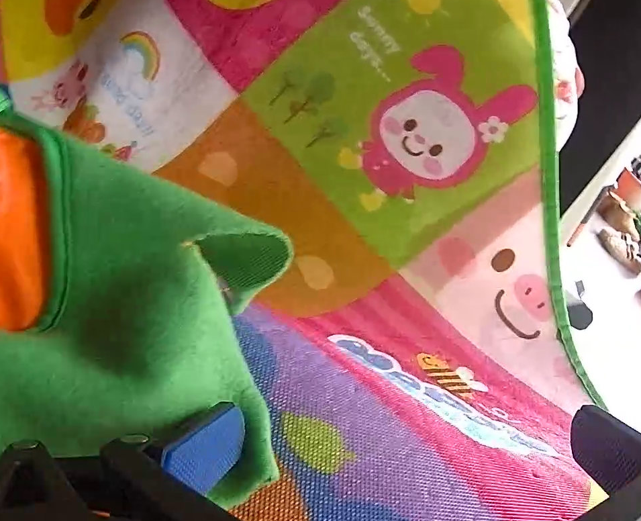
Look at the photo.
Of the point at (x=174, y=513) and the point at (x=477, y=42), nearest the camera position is the point at (x=174, y=513).
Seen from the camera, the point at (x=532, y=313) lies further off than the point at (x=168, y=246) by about 22.8 cm.
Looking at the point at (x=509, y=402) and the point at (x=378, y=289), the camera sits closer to the point at (x=509, y=402).
